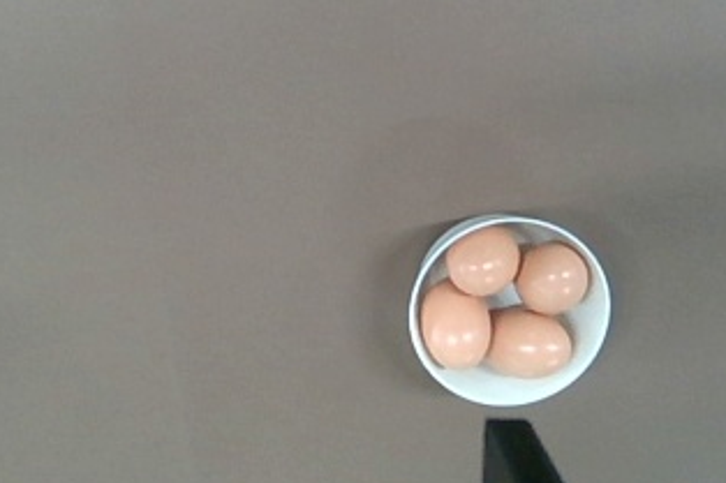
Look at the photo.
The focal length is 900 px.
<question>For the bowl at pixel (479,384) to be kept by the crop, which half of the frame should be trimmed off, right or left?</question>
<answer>Left.</answer>
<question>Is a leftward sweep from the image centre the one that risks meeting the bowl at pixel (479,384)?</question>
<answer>No.</answer>
